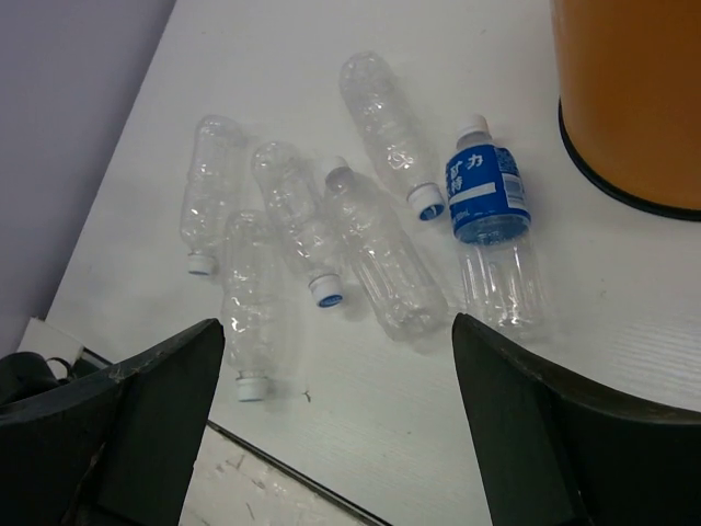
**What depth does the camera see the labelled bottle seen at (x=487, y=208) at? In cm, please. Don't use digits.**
thirty-five centimetres

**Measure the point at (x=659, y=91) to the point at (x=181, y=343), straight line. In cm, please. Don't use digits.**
twenty-six centimetres

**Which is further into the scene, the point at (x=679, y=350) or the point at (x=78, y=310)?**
the point at (x=78, y=310)

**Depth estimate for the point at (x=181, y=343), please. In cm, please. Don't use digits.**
eleven centimetres

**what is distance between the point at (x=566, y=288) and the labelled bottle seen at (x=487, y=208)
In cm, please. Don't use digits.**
ten centimetres

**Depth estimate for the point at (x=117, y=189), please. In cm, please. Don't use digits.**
seventy-five centimetres

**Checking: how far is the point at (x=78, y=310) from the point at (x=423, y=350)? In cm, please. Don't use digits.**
sixty centimetres

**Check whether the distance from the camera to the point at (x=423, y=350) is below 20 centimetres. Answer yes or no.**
no

